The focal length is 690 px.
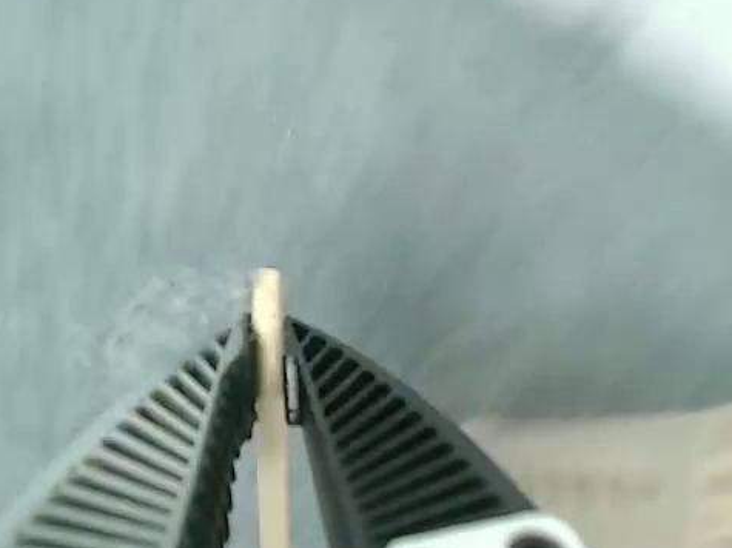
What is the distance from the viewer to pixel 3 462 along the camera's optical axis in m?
0.25

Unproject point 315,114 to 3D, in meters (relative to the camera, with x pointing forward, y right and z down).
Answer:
(0.331, -0.024, -0.077)

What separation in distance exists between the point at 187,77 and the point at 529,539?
11.12 inches

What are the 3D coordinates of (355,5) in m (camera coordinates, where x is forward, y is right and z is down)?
(0.352, -0.006, -0.137)

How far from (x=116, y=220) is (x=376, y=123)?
132 mm

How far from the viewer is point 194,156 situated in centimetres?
30.7

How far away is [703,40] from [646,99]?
6.8 cm

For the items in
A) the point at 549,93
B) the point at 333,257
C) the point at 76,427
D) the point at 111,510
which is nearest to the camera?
the point at 111,510

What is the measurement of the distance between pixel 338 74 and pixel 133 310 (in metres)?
0.15

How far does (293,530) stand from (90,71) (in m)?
0.21

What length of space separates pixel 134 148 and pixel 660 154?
0.28m

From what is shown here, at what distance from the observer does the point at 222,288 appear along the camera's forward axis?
0.971 ft

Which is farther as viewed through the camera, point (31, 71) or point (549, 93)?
point (549, 93)

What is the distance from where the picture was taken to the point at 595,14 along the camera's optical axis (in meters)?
0.40

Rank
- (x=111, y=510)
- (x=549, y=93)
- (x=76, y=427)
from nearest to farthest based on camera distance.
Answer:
(x=111, y=510) < (x=76, y=427) < (x=549, y=93)

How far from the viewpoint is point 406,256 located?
12.89 inches

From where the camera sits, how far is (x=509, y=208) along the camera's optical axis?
0.35 m

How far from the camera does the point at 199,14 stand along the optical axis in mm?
324

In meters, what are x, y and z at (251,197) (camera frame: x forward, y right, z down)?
(0.311, -0.052, -0.034)

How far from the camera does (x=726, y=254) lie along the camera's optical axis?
0.39 meters

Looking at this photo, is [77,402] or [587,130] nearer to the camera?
[77,402]

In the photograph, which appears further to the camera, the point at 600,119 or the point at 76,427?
the point at 600,119

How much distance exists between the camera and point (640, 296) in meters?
0.36
